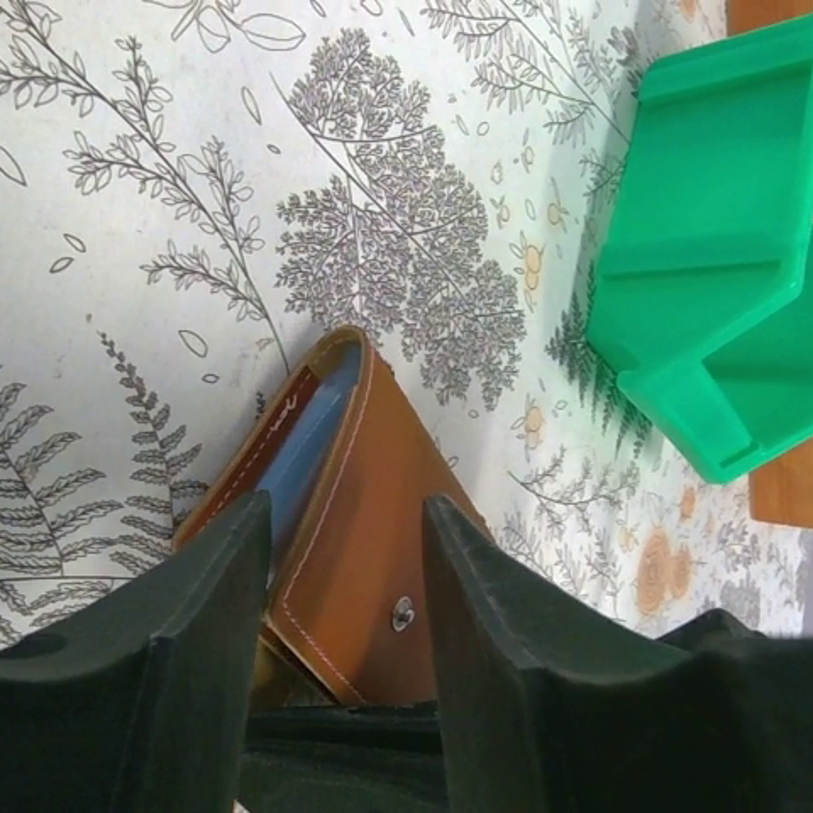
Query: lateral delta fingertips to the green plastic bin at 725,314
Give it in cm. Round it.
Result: The arm's lateral step to align the jaws with the green plastic bin at 725,314 is 13 cm to the right.
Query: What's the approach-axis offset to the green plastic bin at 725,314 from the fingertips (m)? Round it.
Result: To be level with the green plastic bin at 725,314, the gripper must still advance 0.11 m.
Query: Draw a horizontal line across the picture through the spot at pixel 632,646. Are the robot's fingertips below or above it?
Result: The robot's fingertips appear above the spot at pixel 632,646 in the picture.
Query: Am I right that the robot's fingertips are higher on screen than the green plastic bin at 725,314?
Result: No.
